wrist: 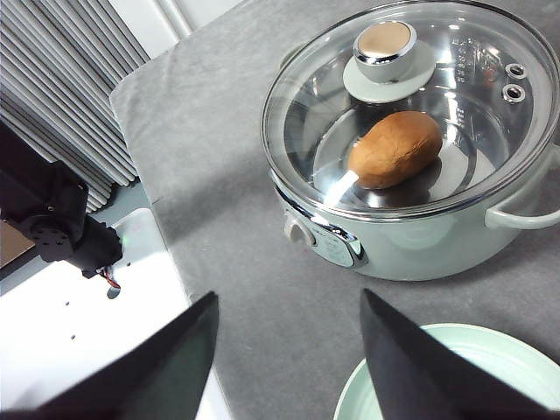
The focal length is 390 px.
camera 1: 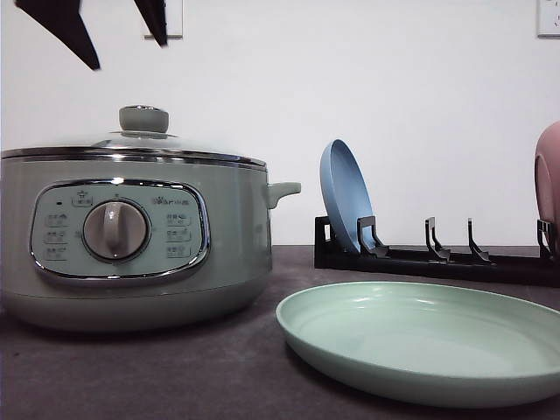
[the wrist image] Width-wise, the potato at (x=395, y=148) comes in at 61 millimeters.
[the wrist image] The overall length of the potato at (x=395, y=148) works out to 87 millimeters.
